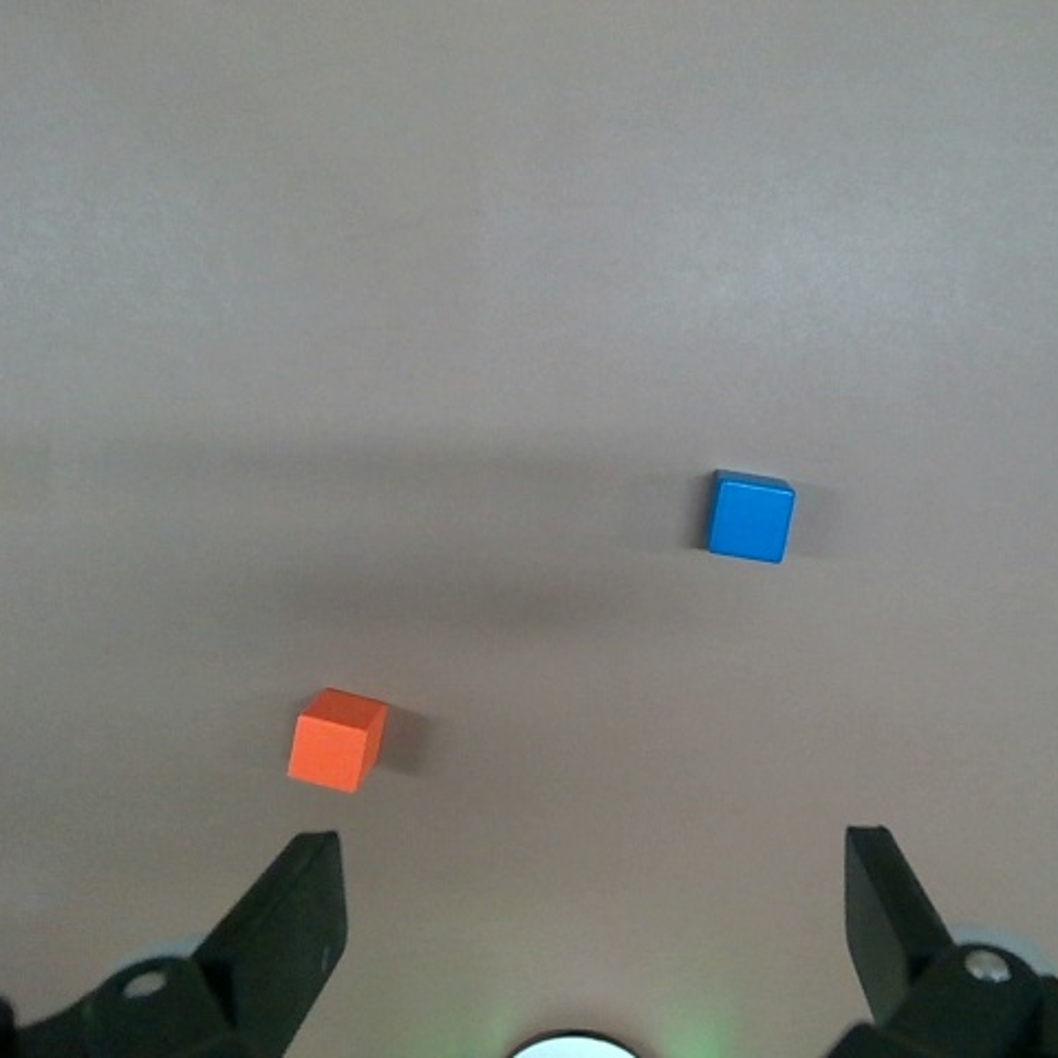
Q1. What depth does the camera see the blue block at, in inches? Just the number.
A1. 22.0

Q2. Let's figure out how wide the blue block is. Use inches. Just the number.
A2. 1.9

